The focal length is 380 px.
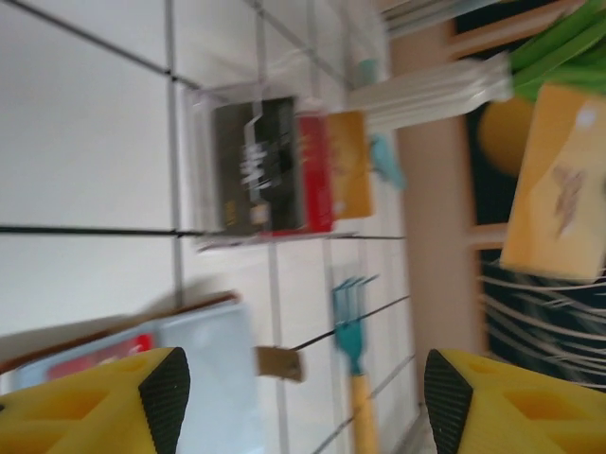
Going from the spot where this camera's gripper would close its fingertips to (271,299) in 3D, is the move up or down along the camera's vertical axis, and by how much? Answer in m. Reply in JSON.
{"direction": "down", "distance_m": 0.023}

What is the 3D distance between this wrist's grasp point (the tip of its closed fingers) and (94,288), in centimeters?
13.4

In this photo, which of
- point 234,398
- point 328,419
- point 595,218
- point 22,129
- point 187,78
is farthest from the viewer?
point 328,419

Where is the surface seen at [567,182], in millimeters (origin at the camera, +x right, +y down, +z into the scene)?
(127, -22, 177)

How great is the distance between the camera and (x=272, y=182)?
246 mm

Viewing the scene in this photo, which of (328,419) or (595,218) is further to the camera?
(328,419)

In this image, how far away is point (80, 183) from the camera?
18.0 cm

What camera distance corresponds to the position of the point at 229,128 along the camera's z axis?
0.253 m

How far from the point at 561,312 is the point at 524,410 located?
636 mm

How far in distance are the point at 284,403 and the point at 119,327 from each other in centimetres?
16.8

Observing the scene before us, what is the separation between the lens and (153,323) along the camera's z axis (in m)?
0.197

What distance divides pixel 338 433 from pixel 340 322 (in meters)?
0.112

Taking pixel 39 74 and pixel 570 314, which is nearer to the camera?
pixel 39 74

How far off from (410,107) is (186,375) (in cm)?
41.8

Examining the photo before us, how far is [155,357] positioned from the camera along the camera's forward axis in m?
0.083

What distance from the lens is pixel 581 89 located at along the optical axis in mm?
370

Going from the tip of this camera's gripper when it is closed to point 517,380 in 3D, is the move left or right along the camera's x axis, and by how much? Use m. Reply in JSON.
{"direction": "right", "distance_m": 0.040}

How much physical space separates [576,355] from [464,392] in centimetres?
65.4

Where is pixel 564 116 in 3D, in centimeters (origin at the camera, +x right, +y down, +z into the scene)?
(12.3, -5.2, 17.3)

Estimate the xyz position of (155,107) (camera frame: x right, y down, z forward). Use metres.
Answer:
(-0.087, -0.073, 0.222)

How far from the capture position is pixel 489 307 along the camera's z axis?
0.632 metres

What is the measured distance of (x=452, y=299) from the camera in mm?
659

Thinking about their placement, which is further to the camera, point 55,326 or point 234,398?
point 234,398

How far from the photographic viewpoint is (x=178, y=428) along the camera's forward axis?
8.9cm

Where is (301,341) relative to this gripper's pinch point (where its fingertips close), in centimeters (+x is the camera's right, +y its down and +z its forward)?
(-0.1, 6.8, 24.4)

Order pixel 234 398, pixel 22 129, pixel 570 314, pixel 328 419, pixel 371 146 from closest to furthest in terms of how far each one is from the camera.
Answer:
pixel 22 129, pixel 234 398, pixel 328 419, pixel 371 146, pixel 570 314
